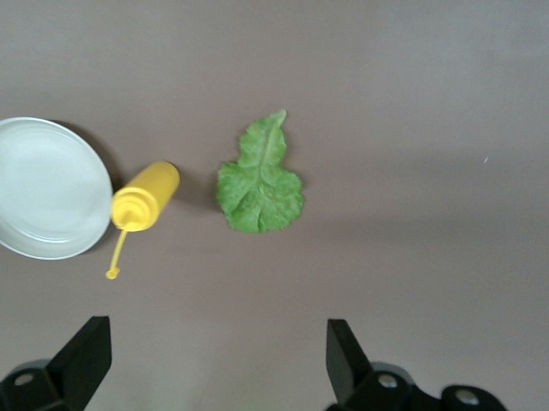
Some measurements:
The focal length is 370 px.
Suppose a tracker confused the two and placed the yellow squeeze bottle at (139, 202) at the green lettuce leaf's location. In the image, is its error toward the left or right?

right

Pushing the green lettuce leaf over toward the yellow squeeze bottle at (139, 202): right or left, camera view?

left

